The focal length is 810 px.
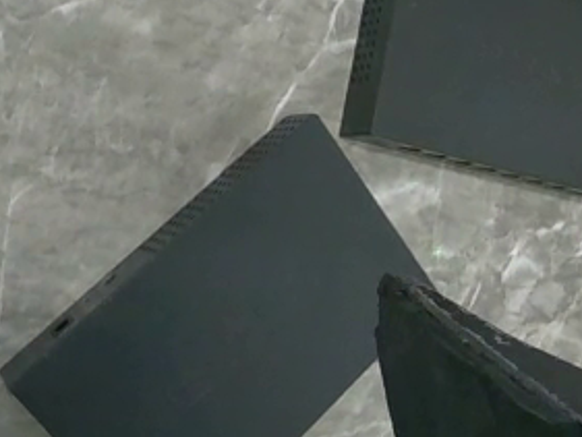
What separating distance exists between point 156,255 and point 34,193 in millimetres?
53

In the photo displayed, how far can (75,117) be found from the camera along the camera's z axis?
0.306 meters

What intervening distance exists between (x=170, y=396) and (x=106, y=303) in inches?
1.76

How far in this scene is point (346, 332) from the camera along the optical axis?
0.342 meters

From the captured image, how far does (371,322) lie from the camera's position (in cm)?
34.8

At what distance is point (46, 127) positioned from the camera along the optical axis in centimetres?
30.1

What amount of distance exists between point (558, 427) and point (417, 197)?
30.3cm

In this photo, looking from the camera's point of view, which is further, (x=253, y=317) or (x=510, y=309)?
(x=510, y=309)

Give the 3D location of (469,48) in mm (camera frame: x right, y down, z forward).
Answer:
(76, -74, 362)

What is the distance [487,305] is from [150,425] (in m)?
0.184

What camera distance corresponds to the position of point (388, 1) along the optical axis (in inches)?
13.68

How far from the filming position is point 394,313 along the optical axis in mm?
144

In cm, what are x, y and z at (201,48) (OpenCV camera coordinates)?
(-3.7, -7.0, 33.0)

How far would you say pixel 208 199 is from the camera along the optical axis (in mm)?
315

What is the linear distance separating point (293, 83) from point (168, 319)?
0.116 m

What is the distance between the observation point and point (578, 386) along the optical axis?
99mm

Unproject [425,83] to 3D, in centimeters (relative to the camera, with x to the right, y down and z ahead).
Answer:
(5.6, -5.7, 35.3)

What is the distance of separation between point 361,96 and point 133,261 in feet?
0.398

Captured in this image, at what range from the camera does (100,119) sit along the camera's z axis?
0.311 metres
